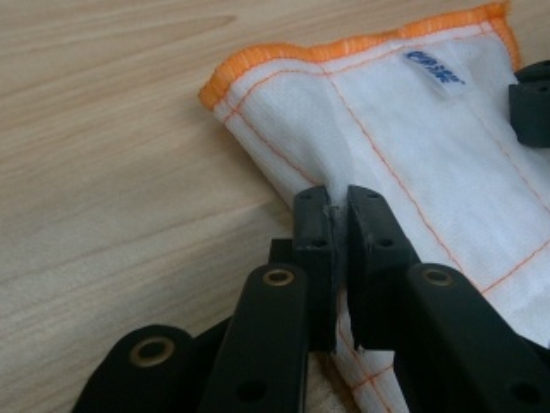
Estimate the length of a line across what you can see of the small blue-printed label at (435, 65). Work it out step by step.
True span ≈ 2.3 cm
Opposite edges: (420, 50), (461, 92)
Apparent span = sqrt((461 - 420)^2 + (92 - 50)^2) = 59 px
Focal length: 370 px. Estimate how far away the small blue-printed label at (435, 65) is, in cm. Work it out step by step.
Distance = focal length * true span / apparent span = 370 * 2.3 / 59 = 14.4 cm
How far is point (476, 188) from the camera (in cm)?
11.7
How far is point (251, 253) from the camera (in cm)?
10.9
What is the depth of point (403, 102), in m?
0.128
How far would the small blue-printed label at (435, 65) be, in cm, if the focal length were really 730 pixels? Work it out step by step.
Distance = focal length * true span / apparent span = 730 * 2.3 / 59 = 28.5 cm
